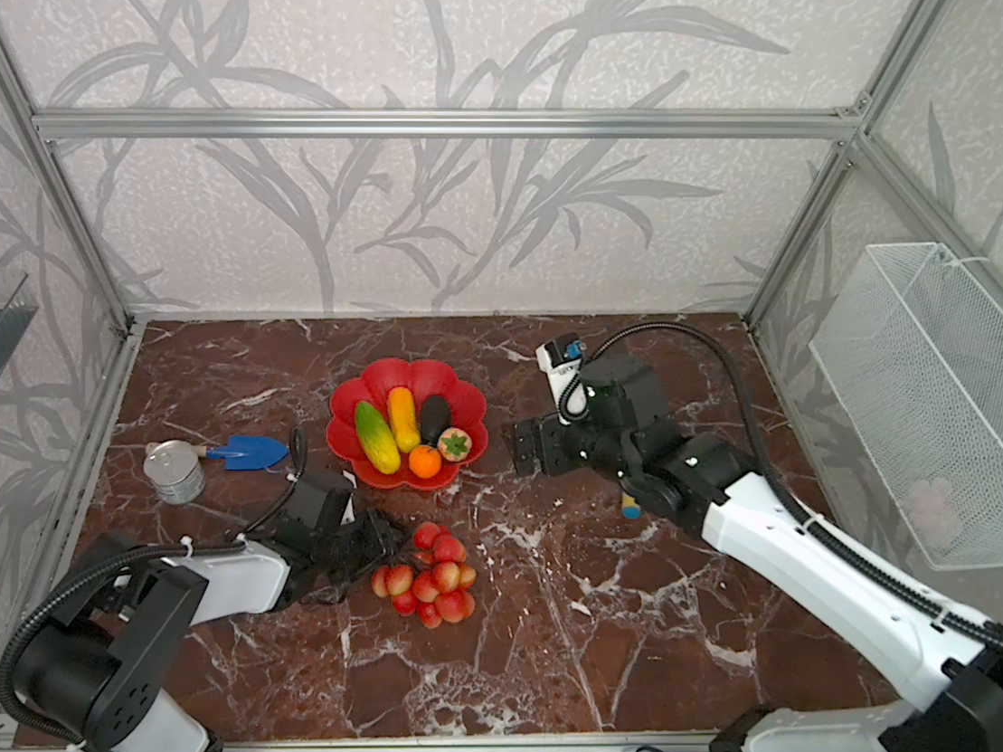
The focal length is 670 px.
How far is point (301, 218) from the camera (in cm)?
111.3
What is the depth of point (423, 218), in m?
1.123
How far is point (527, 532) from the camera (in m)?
0.964
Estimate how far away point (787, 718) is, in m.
0.630
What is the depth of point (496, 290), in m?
1.243
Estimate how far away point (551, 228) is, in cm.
113.9
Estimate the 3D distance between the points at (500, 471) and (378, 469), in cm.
19.0
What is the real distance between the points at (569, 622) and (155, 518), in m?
0.604
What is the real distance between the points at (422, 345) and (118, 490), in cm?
55.2
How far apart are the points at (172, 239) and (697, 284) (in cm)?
95.1
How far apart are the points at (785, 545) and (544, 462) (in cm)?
26.0
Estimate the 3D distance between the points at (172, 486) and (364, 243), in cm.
51.2
